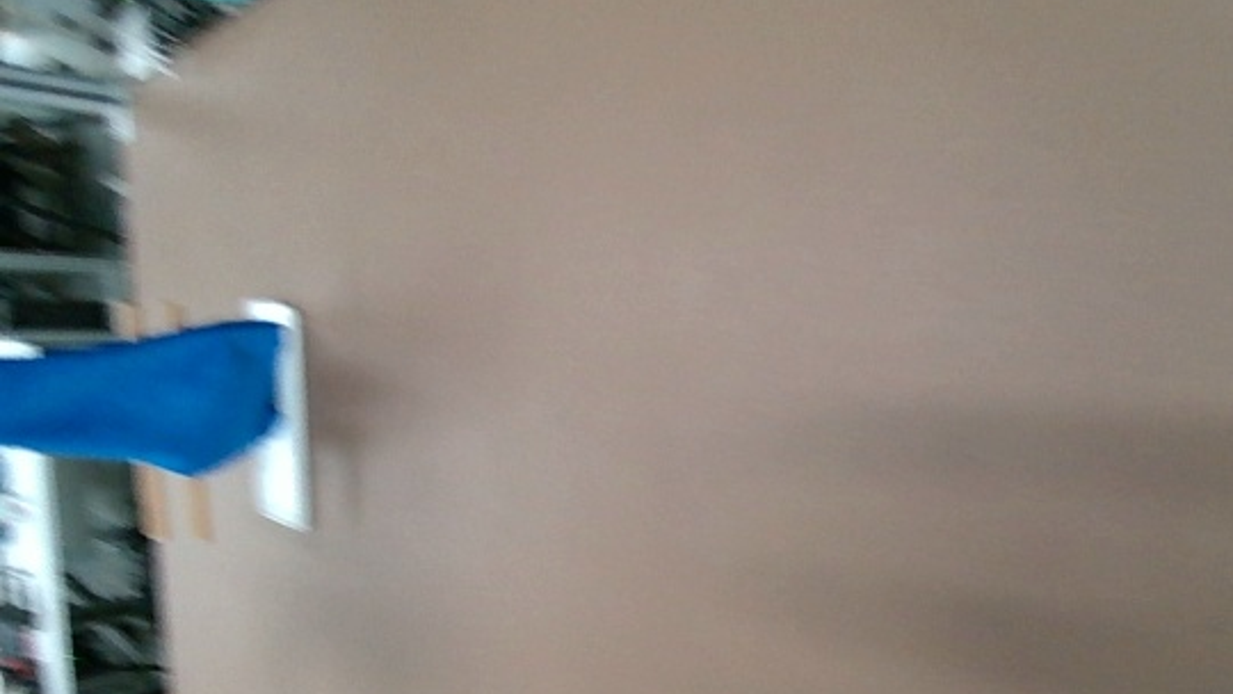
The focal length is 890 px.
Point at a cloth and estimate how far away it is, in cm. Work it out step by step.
Pixel: (179, 402)
Opposite edges: (141, 341), (141, 462)
Apparent span = 462 - 341 = 121 px
True span ≈ 11.1 cm
Distance = focal length * true span / apparent span = 890 * 11.1 / 121 = 81.6 cm
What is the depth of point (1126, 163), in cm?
35.2
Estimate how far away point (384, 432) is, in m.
0.812
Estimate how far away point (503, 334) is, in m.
0.664
